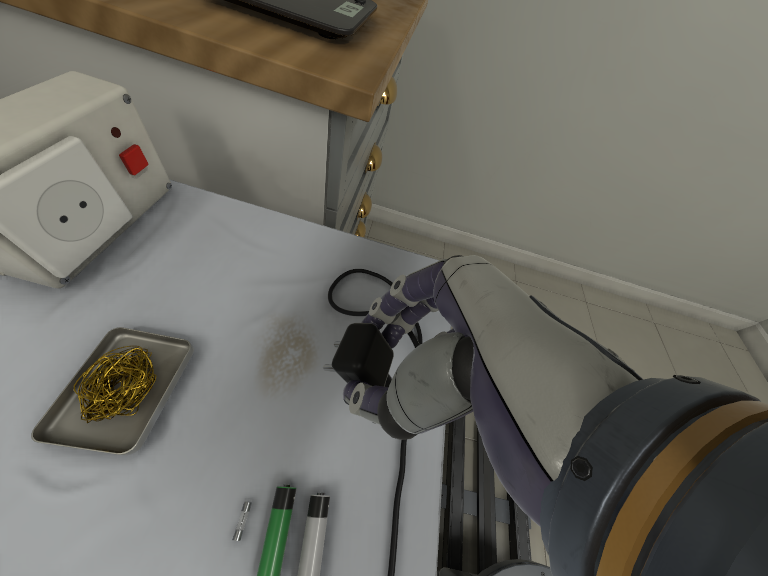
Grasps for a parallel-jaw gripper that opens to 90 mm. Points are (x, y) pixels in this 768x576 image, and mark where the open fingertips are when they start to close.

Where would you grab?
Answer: [[77, 437], [164, 345]]

